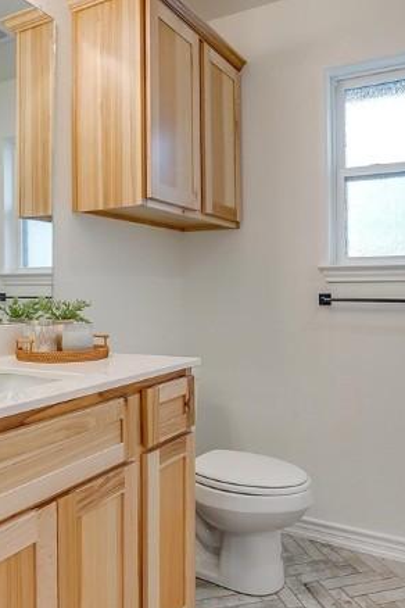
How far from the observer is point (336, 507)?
2.48 meters

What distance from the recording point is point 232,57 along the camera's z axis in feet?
8.03

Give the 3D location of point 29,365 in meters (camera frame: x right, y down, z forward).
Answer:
(-0.53, 0.19, 1.55)

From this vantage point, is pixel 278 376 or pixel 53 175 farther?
pixel 278 376

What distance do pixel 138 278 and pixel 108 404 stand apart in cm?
117

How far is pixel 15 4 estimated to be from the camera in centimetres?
168

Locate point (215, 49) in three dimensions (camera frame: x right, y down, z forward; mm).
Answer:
(54, -1134, 2301)

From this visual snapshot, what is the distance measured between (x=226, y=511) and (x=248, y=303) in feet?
3.47

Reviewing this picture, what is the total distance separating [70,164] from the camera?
6.35 feet

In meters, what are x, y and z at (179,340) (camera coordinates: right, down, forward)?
(-0.13, 0.19, 2.73)

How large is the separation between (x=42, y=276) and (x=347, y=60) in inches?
66.4

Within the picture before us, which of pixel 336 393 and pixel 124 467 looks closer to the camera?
pixel 124 467

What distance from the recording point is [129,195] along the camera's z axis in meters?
1.81

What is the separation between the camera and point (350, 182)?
99.2 inches

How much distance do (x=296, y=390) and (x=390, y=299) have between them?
605mm

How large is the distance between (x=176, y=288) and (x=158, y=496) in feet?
4.56

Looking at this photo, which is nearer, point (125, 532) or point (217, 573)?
point (125, 532)

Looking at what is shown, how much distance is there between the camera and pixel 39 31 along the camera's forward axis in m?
1.79

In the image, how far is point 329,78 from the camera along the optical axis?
2465 millimetres

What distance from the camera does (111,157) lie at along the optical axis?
6.02 ft

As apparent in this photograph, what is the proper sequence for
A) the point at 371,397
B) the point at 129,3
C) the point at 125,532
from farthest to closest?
the point at 371,397
the point at 129,3
the point at 125,532

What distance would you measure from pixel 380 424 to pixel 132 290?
1237 mm

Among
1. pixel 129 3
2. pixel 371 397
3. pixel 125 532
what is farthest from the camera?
pixel 371 397
